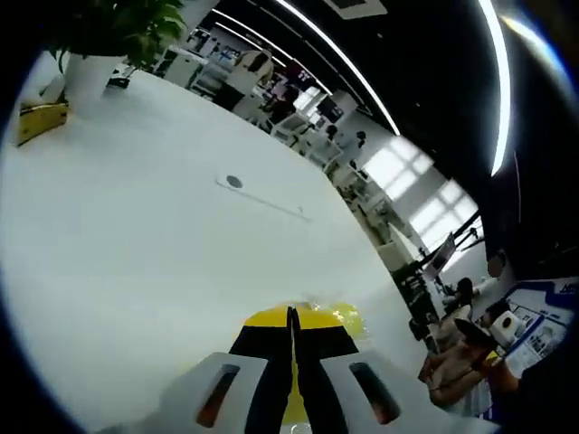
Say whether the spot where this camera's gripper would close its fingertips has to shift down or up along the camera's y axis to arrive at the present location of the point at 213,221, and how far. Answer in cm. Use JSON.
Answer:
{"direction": "up", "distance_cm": 4.3}

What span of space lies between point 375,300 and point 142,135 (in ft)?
2.34

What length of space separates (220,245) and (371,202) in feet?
16.83

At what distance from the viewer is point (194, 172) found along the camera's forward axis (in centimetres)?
33.1

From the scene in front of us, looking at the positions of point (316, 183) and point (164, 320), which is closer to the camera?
point (164, 320)

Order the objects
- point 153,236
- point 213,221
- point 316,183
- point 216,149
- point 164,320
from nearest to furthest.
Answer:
point 164,320 < point 153,236 < point 213,221 < point 216,149 < point 316,183

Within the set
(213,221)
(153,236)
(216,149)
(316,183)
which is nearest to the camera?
(153,236)

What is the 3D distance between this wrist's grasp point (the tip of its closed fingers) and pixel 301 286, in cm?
21.3

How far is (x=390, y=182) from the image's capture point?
187.54 inches

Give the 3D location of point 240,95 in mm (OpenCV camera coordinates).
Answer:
(-729, -1676, 2176)

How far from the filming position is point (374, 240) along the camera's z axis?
13.802ft

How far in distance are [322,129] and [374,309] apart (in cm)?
345.4

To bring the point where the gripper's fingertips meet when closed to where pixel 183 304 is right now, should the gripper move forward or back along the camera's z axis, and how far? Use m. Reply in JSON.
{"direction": "forward", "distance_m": 0.043}

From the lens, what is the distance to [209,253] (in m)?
0.24

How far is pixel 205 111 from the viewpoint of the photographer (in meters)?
0.58

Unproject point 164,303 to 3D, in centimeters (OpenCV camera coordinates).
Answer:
(-13.5, 9.0, 15.2)

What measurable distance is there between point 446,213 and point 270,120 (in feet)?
14.51

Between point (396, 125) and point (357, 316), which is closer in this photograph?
point (357, 316)

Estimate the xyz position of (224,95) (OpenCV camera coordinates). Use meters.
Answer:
(-0.932, -1.661, 2.105)

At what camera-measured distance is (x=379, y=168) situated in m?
5.05

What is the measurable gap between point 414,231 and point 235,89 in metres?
4.69

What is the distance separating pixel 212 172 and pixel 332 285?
353 mm

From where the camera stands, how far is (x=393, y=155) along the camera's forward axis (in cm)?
482.3

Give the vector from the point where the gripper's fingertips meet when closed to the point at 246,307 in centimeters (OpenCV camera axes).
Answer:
(-5.8, 6.6, 9.8)

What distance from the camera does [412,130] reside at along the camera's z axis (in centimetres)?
416.3

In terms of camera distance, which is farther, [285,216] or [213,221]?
[285,216]

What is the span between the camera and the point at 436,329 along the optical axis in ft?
3.61
